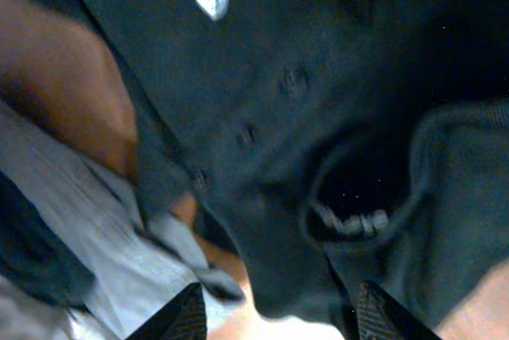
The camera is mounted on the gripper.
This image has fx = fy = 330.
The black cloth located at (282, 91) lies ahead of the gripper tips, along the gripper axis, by 7.8 cm.
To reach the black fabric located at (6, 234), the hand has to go left.
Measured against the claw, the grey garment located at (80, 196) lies left.
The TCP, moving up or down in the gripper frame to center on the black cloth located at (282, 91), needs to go 4.4 cm up.
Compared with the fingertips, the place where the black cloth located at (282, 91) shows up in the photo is higher.
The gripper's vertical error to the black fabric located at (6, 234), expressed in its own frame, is 3.3 cm down.
